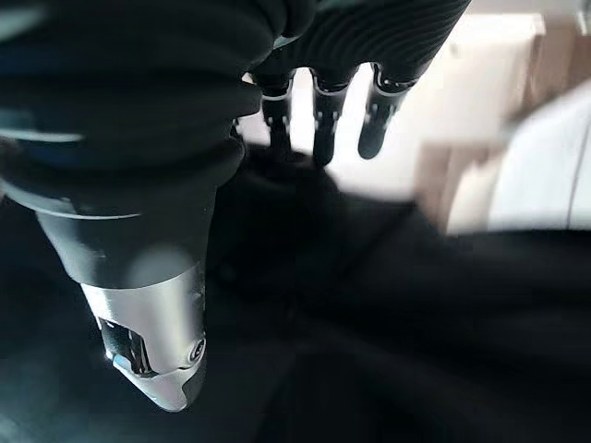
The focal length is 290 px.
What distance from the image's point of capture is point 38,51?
0.039 metres

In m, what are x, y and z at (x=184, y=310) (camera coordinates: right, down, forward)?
(-0.027, 0.021, 0.080)

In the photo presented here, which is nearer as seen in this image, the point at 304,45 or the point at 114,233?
the point at 114,233

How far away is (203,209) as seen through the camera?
0.214 feet

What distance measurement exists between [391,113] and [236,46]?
118 millimetres

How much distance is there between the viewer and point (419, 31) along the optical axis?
0.271 feet

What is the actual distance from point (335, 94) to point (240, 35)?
0.338ft

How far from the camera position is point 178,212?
6.1cm

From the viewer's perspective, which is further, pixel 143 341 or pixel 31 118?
pixel 143 341

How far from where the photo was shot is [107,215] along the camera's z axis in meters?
0.054

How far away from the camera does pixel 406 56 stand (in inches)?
3.73

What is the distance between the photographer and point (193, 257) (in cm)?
7.2

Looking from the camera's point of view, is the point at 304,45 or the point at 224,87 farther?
the point at 304,45

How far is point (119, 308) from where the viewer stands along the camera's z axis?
0.239ft

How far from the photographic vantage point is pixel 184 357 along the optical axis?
88 millimetres

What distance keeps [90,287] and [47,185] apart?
0.102 feet

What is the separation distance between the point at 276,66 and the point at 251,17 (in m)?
0.049

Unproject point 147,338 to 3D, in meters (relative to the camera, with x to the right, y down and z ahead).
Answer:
(-0.036, 0.028, 0.079)

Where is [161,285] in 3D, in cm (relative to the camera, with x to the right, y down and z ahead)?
(-2.9, 1.2, 7.1)

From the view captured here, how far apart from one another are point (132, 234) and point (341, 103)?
0.425ft
